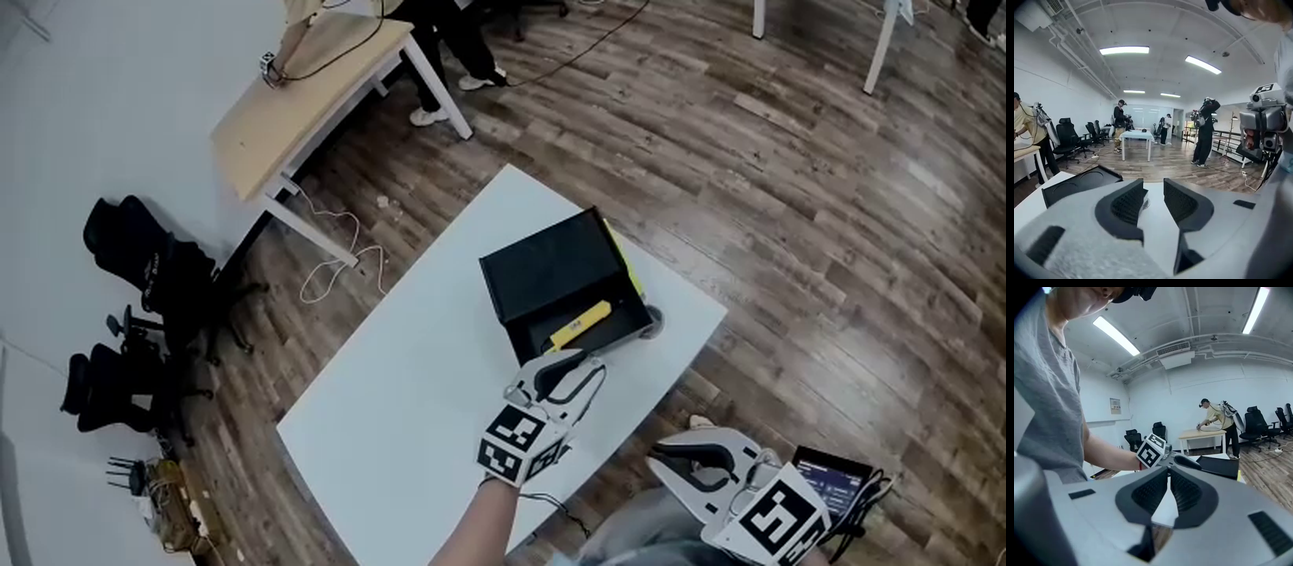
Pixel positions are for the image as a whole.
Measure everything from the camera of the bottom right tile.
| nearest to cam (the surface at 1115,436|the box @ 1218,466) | the box @ 1218,466 |
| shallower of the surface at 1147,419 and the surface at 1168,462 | the surface at 1168,462 |
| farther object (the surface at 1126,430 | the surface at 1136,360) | the surface at 1126,430 |
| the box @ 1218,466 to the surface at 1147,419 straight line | 2.72 metres |
